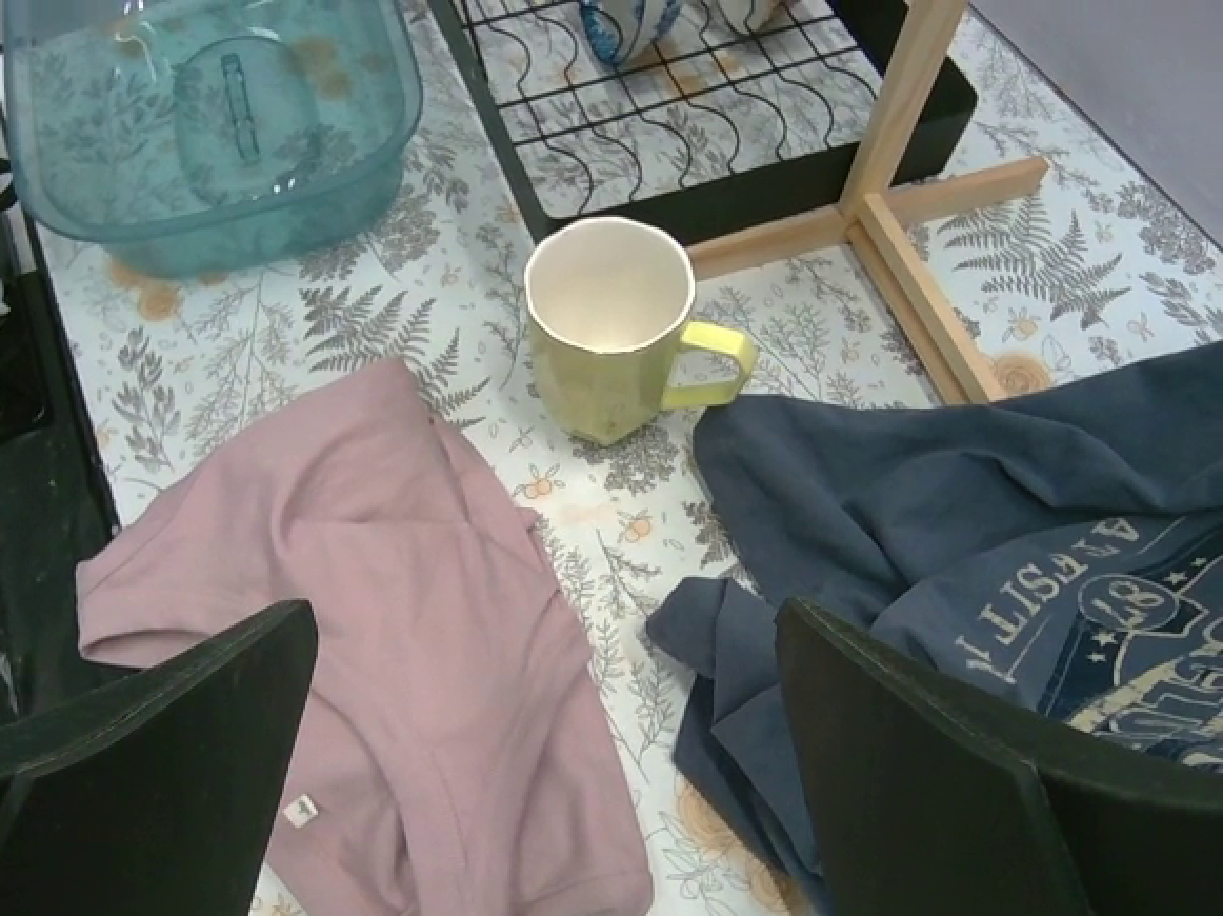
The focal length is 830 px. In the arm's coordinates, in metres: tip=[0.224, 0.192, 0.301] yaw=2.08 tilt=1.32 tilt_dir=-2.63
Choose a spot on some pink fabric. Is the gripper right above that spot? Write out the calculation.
Pink fabric: pixel (453, 759)
Going straight down, the gripper lands at: (562, 804)
Offset right in the image ≈ -0.050 m
Offset up in the image ≈ 0.017 m
Image right, in the arm's axes = (cos(yaw), sin(yaw)) = (cos(2.08), sin(2.08)) = (-0.487, 0.873)
Image up, in the arm's axes = (-sin(yaw), cos(yaw)) = (-0.873, -0.487)
Move = offset right × image right + offset up × image up = -0.050 × (-0.487, 0.873) + 0.017 × (-0.873, -0.487) = (0.010, -0.052) m
Target = tip + move = (0.224, 0.192) + (0.010, -0.052) = (0.234, 0.140) m
Distance to move = √(0.010² + (-0.052)²) = 0.053 m
Lined up (within 0.02 m)? 0.053 ≥ 0.02, so no
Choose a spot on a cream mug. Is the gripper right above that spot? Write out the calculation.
Cream mug: pixel (607, 279)
Going straight down, the gripper lands at: (562, 804)
Offset right in the image ≈ 0.025 m
Offset up in the image ≈ 0.243 m
Image right, in the arm's axes = (cos(yaw), sin(yaw)) = (cos(2.08), sin(2.08)) = (-0.487, 0.873)
Image up, in the arm's axes = (-sin(yaw), cos(yaw)) = (-0.873, -0.487)
Move = offset right × image right + offset up × image up = 0.025 × (-0.487, 0.873) + 0.243 × (-0.873, -0.487) = (-0.224, -0.097) m
Target = tip + move = (0.224, 0.192) + (-0.224, -0.097) = (0.000, 0.095) m
Distance to move = √((-0.224)² + (-0.097)²) = 0.244 m
Lined up (within 0.02 m)? 0.244 ≥ 0.02, so no
